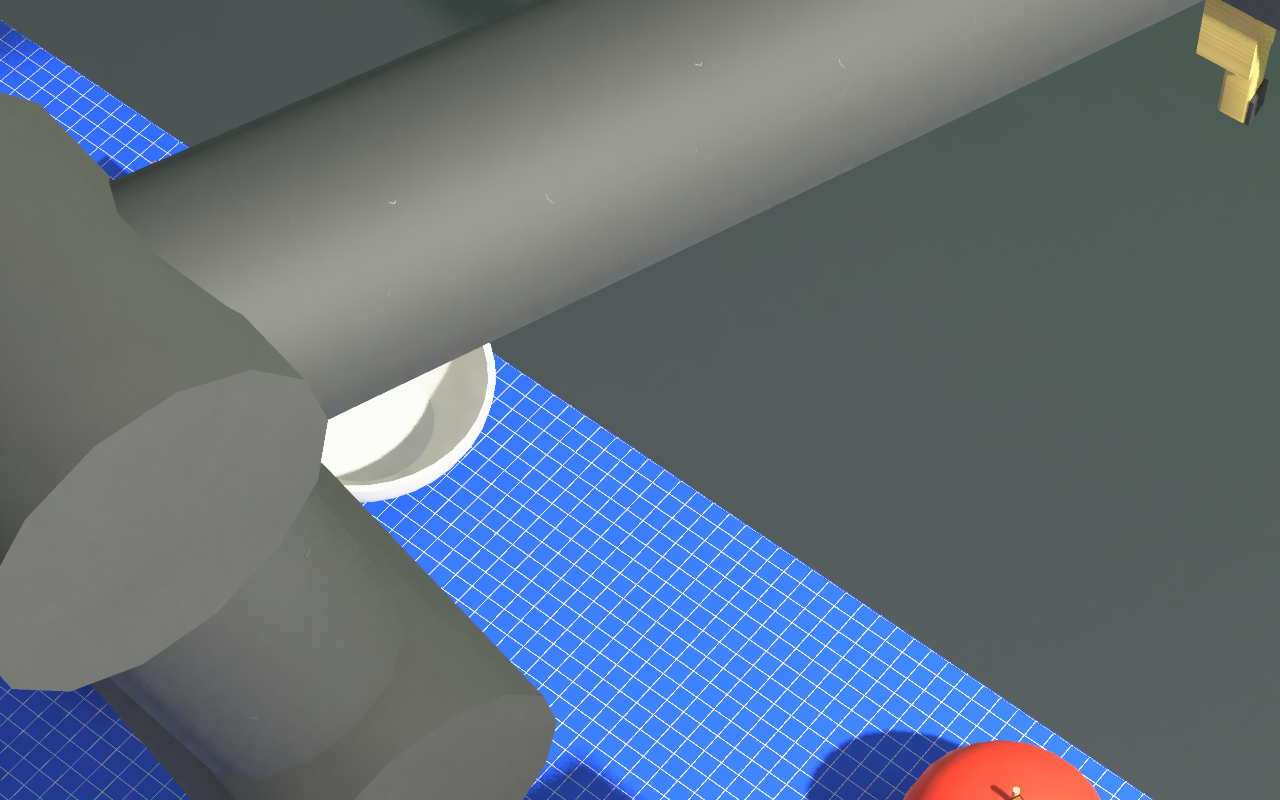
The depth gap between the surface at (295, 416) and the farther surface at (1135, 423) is 4.2 feet.
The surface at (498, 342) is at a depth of 7.1 feet.
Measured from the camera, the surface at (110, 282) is 2.8 feet away.
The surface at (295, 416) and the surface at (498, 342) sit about 4.3 feet from each other.
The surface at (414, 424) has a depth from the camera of 4.5 feet.
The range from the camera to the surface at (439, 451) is 4.5 feet.
